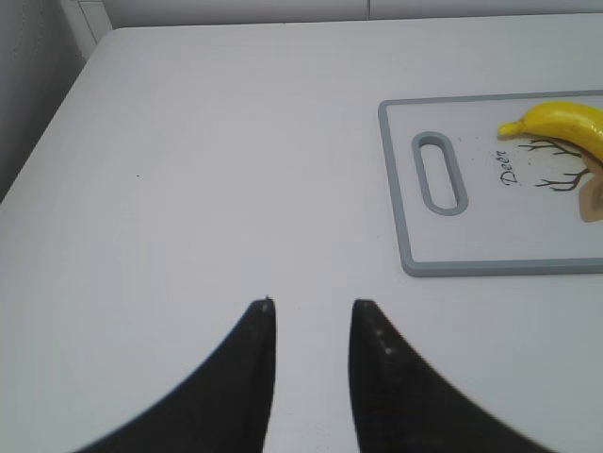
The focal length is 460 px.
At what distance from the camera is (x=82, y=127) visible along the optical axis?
0.54 meters

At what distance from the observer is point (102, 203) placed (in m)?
0.46

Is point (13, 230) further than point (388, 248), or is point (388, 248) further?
point (13, 230)

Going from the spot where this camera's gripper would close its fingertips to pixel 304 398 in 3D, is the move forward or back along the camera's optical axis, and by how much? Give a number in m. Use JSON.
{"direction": "forward", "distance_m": 0.207}

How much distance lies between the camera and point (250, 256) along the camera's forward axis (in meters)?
0.41

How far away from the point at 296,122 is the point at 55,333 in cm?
31.3

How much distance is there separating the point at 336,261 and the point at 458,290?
0.10m

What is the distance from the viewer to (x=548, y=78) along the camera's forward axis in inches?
21.33

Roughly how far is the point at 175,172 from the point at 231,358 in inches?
16.44

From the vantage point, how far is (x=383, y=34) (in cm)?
62.8

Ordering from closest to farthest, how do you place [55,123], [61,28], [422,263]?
[422,263]
[55,123]
[61,28]

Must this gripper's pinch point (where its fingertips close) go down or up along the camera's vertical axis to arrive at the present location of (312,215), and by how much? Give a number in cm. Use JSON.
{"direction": "up", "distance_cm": 3.0}

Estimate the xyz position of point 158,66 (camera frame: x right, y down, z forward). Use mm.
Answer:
(-192, -193, 614)

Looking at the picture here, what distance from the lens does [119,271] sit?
1.330 feet

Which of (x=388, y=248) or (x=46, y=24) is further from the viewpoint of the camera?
(x=46, y=24)

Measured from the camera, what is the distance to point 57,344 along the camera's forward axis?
36.3 cm

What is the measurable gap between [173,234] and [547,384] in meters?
0.32

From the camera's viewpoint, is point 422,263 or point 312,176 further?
point 312,176

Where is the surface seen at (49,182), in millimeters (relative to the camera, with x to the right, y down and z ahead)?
(-264, -32, 483)

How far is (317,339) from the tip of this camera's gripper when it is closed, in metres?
0.24

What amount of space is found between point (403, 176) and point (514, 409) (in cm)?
22.0

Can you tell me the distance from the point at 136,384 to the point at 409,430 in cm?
32.0

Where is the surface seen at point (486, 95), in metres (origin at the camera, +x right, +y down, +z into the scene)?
(0.204, -0.131, 0.521)

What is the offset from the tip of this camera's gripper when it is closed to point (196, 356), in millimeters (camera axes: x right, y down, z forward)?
(-84, 76, 231)

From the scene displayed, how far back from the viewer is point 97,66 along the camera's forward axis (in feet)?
2.04

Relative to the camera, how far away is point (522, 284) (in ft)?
1.23

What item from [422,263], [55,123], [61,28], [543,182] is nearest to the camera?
[422,263]
